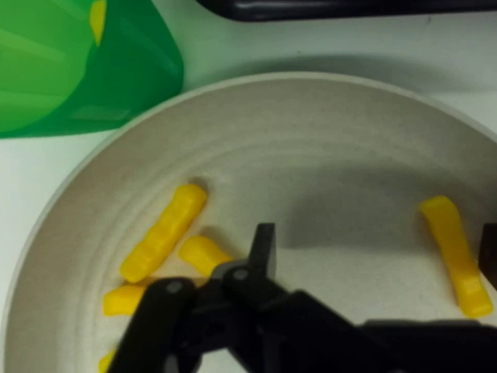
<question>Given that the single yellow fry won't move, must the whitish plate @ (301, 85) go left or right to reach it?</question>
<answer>right</answer>
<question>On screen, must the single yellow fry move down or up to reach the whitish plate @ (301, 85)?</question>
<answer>up</answer>
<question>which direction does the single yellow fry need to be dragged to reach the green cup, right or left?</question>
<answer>left</answer>
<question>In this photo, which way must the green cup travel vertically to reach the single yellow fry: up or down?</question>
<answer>down</answer>
